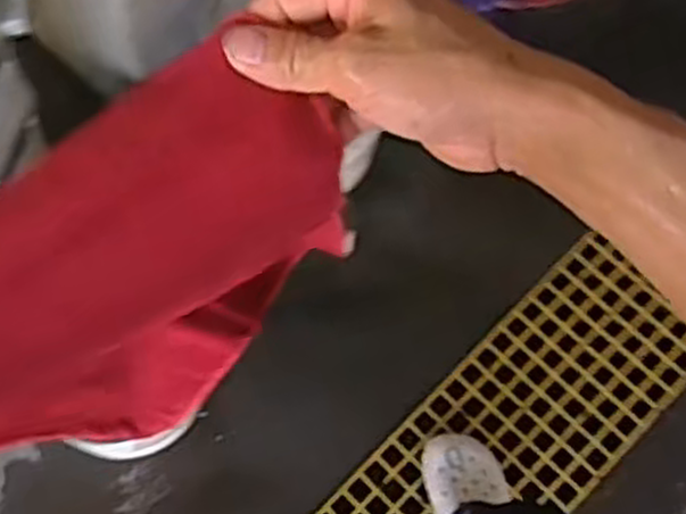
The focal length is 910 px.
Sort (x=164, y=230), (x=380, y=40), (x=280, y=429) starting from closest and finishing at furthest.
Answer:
(x=380, y=40) → (x=164, y=230) → (x=280, y=429)

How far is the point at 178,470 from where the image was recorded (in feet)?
4.462

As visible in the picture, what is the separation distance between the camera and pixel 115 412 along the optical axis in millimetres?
660

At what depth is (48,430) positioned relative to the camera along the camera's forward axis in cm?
61.7

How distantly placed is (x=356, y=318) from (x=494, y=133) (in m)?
1.028

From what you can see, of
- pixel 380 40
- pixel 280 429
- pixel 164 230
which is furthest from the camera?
pixel 280 429

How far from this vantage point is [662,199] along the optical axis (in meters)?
0.370

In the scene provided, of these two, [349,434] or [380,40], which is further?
[349,434]

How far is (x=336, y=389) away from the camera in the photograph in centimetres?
139.0

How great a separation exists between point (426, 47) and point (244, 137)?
90 mm

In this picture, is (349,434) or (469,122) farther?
(349,434)

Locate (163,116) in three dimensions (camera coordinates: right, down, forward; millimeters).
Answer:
(-80, -62, 397)

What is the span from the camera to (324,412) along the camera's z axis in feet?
4.542

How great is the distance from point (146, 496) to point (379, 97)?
3.652ft

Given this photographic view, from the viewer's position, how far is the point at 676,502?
139.5 cm

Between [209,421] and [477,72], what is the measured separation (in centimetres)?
109.4

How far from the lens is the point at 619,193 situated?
1.242 feet

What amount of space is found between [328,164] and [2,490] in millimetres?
1104

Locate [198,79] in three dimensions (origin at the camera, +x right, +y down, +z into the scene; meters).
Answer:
(-0.064, -0.078, 0.395)

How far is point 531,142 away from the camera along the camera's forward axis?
1.244 ft

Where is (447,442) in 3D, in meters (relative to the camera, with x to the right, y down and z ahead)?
(0.155, 0.280, 1.388)

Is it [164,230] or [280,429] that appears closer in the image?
[164,230]

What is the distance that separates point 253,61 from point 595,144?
0.146m
